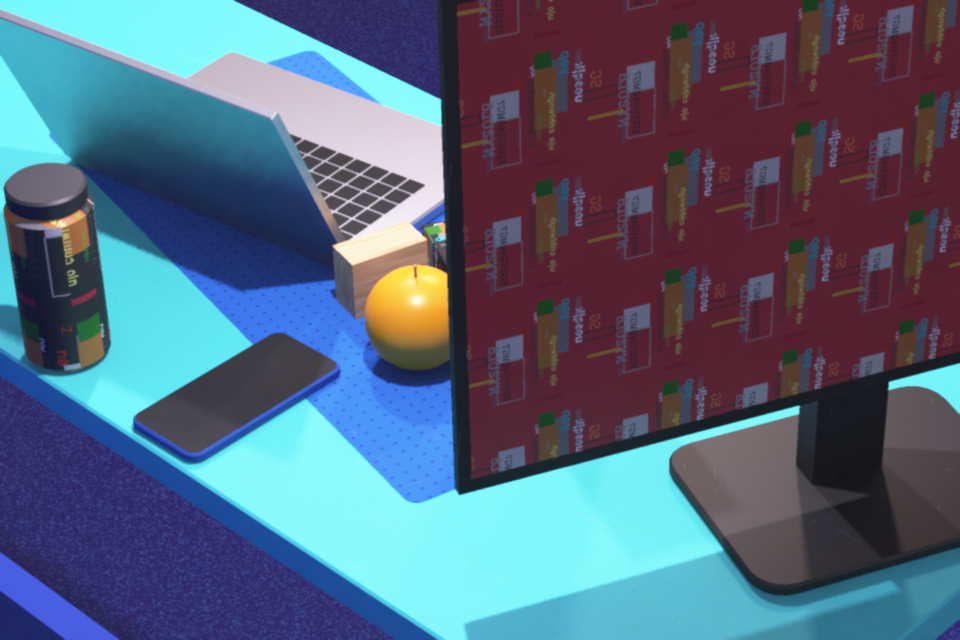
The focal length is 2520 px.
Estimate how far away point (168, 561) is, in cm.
301.0
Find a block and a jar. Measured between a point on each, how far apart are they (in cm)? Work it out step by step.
Block: pixel (374, 262), depth ≈ 193.6 cm
Jar: pixel (56, 267), depth ≈ 184.7 cm
Gap across the image ≈ 22.9 cm
Depth gap = 193.6 − 184.7 = 8.9 cm
Total distance = √(gap across the image² + depth gap²) = √(22.9² + 8.9²) = 24.6 cm
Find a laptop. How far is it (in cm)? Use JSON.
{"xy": [233, 140], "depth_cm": 191.7}
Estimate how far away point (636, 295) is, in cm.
159.3
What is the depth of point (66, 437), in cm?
321.6
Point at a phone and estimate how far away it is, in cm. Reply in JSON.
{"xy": [236, 396], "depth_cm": 186.2}
